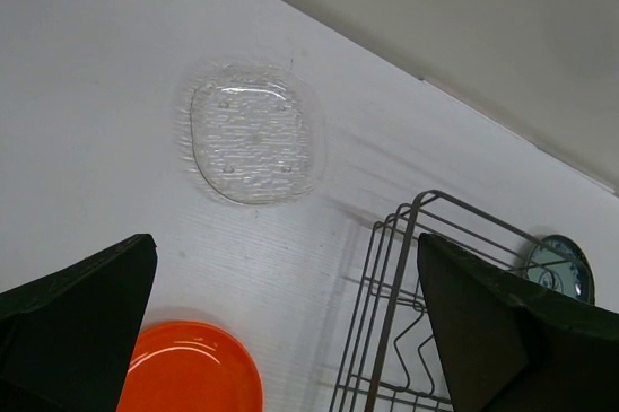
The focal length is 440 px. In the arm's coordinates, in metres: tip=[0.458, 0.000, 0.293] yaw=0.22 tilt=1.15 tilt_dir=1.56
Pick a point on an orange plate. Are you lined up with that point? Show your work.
Orange plate: at (190, 403)
Spot straight below the gripper: (156, 272)
Offset right in the picture: about 0.033 m
Offset up in the picture: about -0.112 m
Picture right, in the arm's axes = (cos(yaw), sin(yaw)) = (cos(0.22), sin(0.22)) = (0.976, 0.218)
Picture up, in the arm's axes = (-sin(yaw), cos(yaw)) = (-0.218, 0.976)
Move = offset right * picture right + offset up * picture up = 0.033 * (0.976, 0.218) + (-0.112) * (-0.218, 0.976) = (0.057, -0.102) m
New position = tip + move = (0.458, 0.000) + (0.057, -0.102) = (0.515, -0.102) m
Distance to move = sqrt(0.057^2 + (-0.102)^2) = 0.117 m
Lined up (within 0.02 m)? 0.117 >= 0.02, so no
